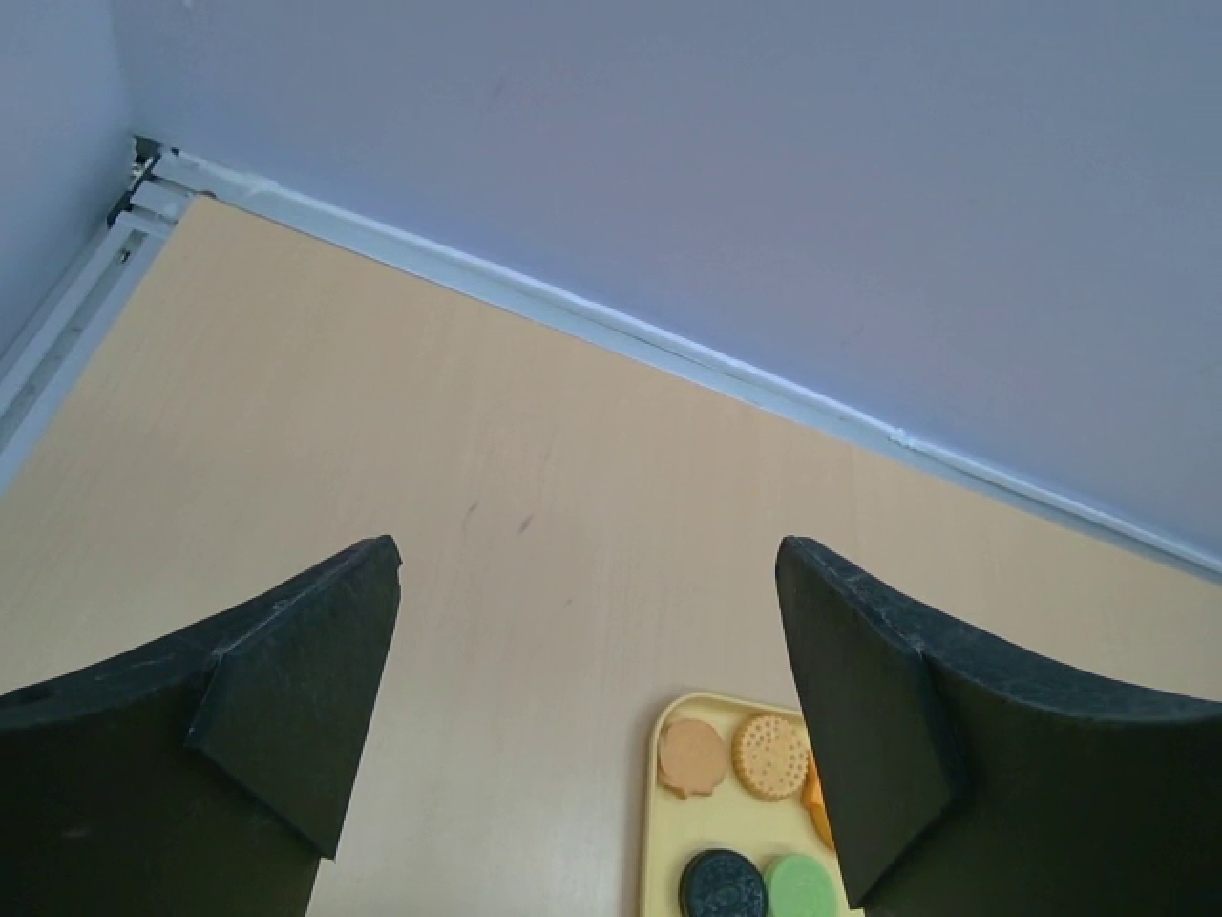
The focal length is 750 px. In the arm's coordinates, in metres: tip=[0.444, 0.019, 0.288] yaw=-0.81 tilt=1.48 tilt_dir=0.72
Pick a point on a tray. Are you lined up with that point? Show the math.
Tray: at (732, 820)
Where the gripper would land, going straight down: (382, 786)
Gap right in the picture ≈ 0.194 m
Gap up in the picture ≈ -0.005 m
Picture right, in the arm's axes = (cos(yaw), sin(yaw)) = (cos(-0.81), sin(-0.81)) = (0.689, -0.724)
Picture up, in the arm's axes = (-sin(yaw), cos(yaw)) = (0.724, 0.689)
Move = gap right * picture right + gap up * picture up = 0.194 * (0.689, -0.724) + (-0.005) * (0.724, 0.689) = (0.130, -0.144) m
Target = tip + move = (0.444, 0.019) + (0.130, -0.144) = (0.574, -0.125) m
Length of the move = sqrt(0.130^2 + (-0.144)^2) = 0.194 m
Lined up (within 0.02 m)? 0.194 >= 0.02, so no
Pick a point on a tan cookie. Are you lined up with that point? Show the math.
Tan cookie: at (770, 746)
Where the gripper would land, going straight down: (382, 786)
Gap right in the picture ≈ 0.217 m
Gap up in the picture ≈ 0.035 m
Picture right, in the arm's axes = (cos(yaw), sin(yaw)) = (cos(-0.81), sin(-0.81)) = (0.689, -0.724)
Picture up, in the arm's axes = (-sin(yaw), cos(yaw)) = (0.724, 0.689)
Move = gap right * picture right + gap up * picture up = 0.217 * (0.689, -0.724) + 0.035 * (0.724, 0.689) = (0.175, -0.133) m
Target = tip + move = (0.444, 0.019) + (0.175, -0.133) = (0.619, -0.114) m
Length of the move = sqrt(0.175^2 + (-0.133)^2) = 0.220 m
Lined up (within 0.02 m)? 0.220 >= 0.02, so no
